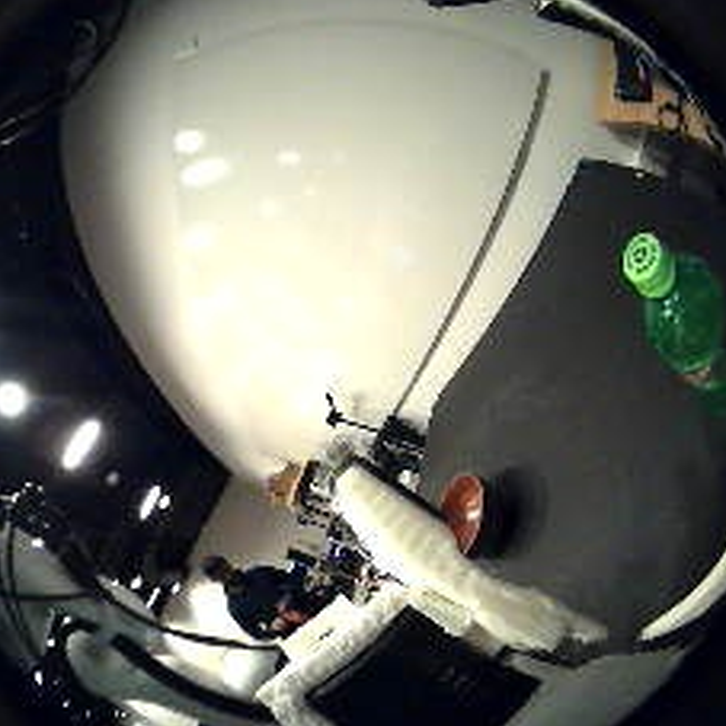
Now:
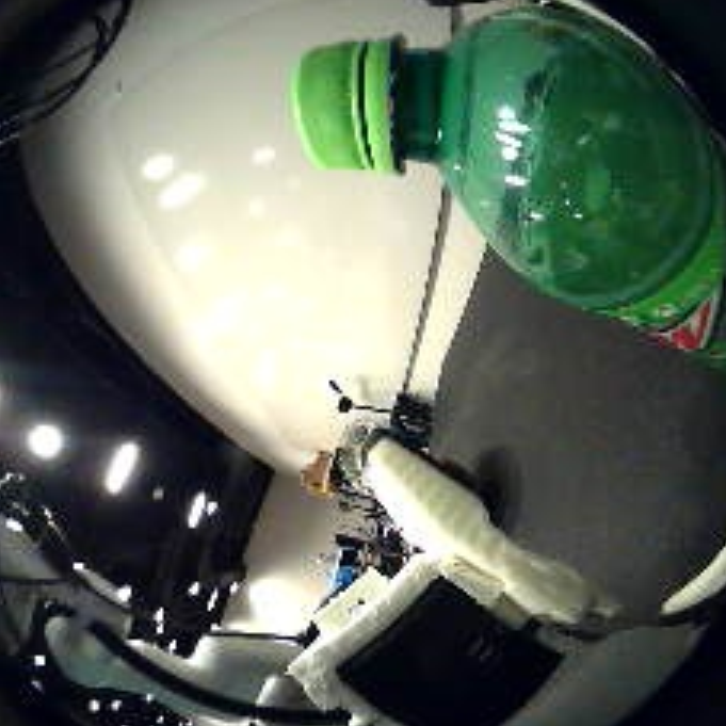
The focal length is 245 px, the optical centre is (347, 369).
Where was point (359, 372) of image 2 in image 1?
[355, 389]
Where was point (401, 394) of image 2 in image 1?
[391, 416]
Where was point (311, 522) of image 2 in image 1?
[264, 533]
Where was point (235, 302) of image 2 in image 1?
[246, 295]
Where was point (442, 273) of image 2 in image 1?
[463, 310]
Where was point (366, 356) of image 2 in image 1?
[367, 374]
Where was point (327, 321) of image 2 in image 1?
[339, 333]
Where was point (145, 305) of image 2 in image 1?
[144, 278]
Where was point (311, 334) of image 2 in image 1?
[318, 343]
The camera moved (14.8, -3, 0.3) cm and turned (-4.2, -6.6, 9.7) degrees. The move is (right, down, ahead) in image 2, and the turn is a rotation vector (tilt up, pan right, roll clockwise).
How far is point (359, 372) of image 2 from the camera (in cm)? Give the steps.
Match in image 1: (355, 389)
Lens distortion: small
Corrected for the turn = (355, 389) rotated by (4.2, 6.6, -9.7) degrees = (385, 367)
Disparity in x = 385 - 359 = 26 px
Pixels from centre = 385 - 347 = 38 px
Depth = (focal length × move right - pixels from centre × move ahead) / disparity = (245 × 14.8 - 38 × 0.3) / 26 = (3626 - 11.4) / 26 = 3614.6 / 26 = 139.0 cm
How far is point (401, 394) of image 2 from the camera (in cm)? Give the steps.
Match in image 1: (391, 416)
Lens distortion: small
Corrected for the turn = (391, 416) rotated by (4.2, 6.6, -9.7) degrees = (426, 388)
Disparity in x = 426 - 401 = 25 px
Pixels from centre = 426 - 347 = 79 px
Depth = (focal length × move right - pixels from centre × move ahead) / disparity = (245 × 14.8 - 79 × 0.3) / 25 = (3626 - 23.7) / 25 = 3602.3 / 25 = 144.1 cm
